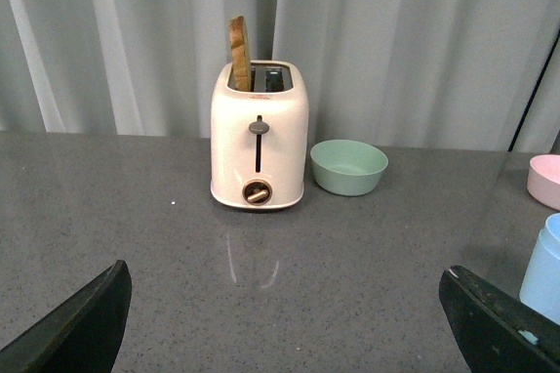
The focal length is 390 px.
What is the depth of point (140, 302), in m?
0.413
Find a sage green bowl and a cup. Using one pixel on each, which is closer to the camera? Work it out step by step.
Sage green bowl: pixel (355, 159), depth: about 66.3 cm
Cup: pixel (539, 294), depth: about 39.1 cm
Depths: 39.1 < 66.3
Answer: cup
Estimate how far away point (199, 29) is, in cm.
66.1
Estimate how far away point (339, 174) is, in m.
0.567
